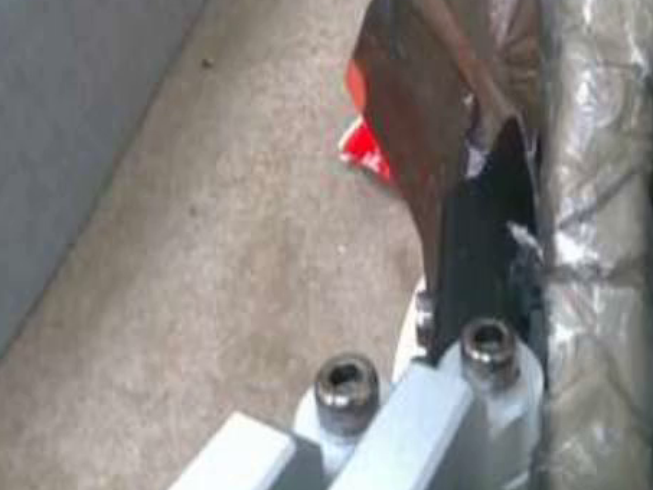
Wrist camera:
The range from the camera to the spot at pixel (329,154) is 61.8 centimeters.
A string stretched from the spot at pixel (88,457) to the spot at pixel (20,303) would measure 11.4 centimeters.
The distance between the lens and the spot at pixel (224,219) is 61.5 centimeters.
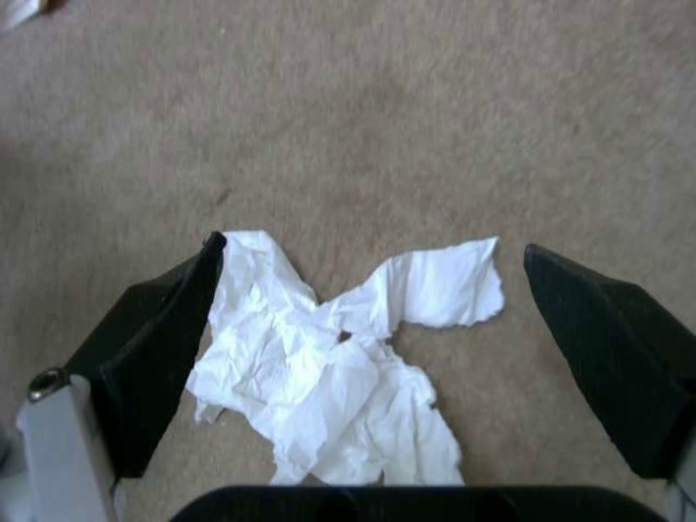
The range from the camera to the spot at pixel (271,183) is 24.9 centimeters.
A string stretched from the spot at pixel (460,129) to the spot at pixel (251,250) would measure 14.8 centimeters.
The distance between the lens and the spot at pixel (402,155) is 23.5 centimeters.
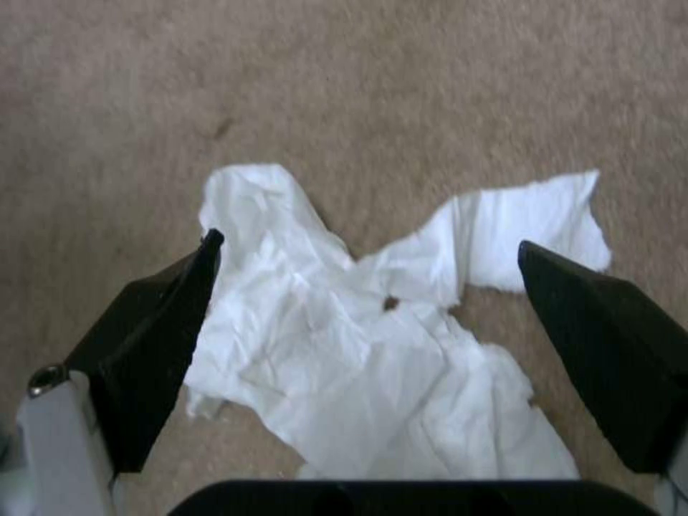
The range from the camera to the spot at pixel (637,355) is 7.4 centimeters.
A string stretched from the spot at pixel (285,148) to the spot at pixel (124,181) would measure 10.6 centimeters.
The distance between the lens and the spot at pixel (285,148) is 20.4 centimeters.
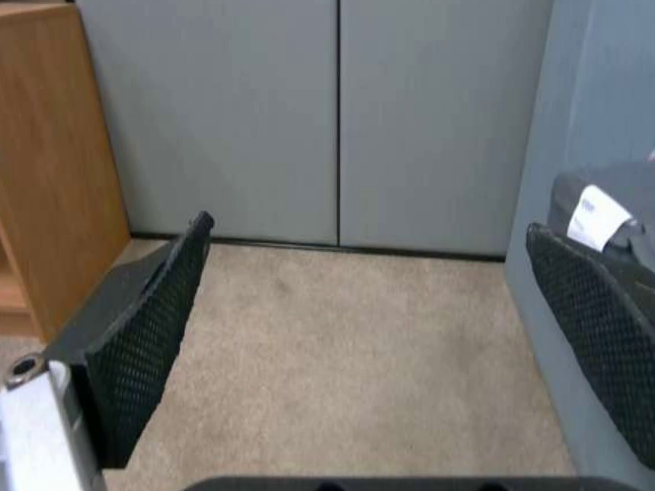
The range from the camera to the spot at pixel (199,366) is 68.7 centimeters.
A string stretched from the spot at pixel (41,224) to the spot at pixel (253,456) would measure 53.3 centimeters.
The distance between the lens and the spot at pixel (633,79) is 52.9 centimeters.
